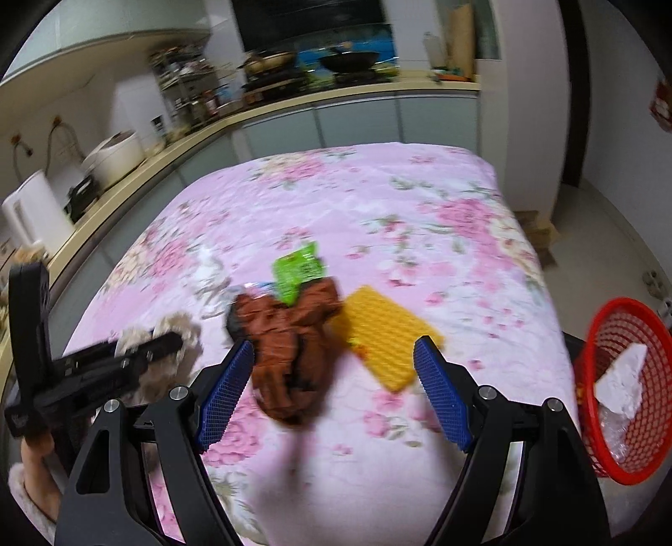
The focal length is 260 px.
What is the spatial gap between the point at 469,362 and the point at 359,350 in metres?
0.076

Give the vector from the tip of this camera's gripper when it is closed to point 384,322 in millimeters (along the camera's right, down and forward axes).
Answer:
(33, -5, 41)

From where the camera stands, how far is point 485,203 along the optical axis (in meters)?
0.270

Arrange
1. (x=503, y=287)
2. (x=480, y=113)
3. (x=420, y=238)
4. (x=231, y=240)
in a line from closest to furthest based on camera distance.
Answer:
(x=503, y=287), (x=420, y=238), (x=231, y=240), (x=480, y=113)

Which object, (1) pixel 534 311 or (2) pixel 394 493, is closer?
(2) pixel 394 493

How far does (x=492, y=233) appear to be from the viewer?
0.229 metres

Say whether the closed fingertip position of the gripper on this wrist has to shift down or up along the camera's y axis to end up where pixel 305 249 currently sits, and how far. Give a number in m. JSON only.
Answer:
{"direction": "up", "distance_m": 0.062}

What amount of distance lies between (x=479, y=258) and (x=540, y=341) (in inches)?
3.77

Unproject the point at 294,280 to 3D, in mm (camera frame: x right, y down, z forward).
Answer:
(-32, 4, 210)

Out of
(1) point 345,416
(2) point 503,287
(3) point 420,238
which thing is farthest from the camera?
(3) point 420,238

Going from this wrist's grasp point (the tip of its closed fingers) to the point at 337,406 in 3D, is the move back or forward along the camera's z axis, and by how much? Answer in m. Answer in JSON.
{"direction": "forward", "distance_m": 0.025}

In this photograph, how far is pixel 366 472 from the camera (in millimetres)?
118

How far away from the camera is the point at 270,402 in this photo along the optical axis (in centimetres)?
13.0

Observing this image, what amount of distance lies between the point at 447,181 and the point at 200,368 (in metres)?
0.375

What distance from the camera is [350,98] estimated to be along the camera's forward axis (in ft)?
3.011

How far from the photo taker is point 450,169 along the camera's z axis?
1.154 ft

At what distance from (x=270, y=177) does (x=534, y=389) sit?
1.578ft

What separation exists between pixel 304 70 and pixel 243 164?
48.59 inches

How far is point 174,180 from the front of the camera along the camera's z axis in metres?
0.743

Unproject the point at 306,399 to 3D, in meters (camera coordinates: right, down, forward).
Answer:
(-0.015, 0.070, 0.134)

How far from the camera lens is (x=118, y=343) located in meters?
0.165

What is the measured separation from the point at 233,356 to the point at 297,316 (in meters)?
0.050

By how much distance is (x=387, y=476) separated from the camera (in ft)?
0.374

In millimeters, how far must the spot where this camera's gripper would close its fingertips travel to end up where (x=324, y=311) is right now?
32

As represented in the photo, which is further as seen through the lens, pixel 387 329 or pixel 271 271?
pixel 271 271

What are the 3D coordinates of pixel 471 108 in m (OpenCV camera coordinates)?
(0.607, -0.740, 0.839)
